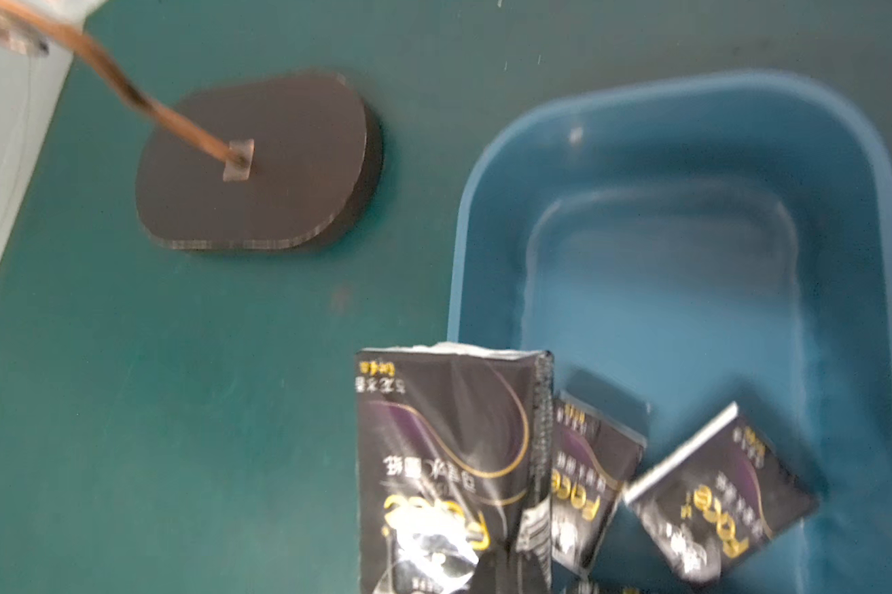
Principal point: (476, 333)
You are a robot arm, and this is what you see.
<question>Measured from the camera, what are the coordinates of the black Face packet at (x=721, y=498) along x right, y down, z forward? Please use inches.</question>
<answer>(3.8, 2.6, 7.5)</answer>
